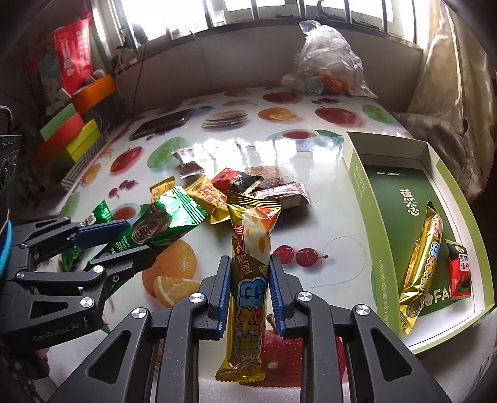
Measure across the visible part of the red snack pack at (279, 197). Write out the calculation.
True span ~ 2.4 cm
Edge pixels: (278, 186), (282, 209)
Apparent span = sqrt((282 - 278)**2 + (209 - 186)**2) = 23 px
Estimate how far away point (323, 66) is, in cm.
32.1
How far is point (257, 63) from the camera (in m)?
0.44
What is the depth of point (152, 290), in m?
0.16
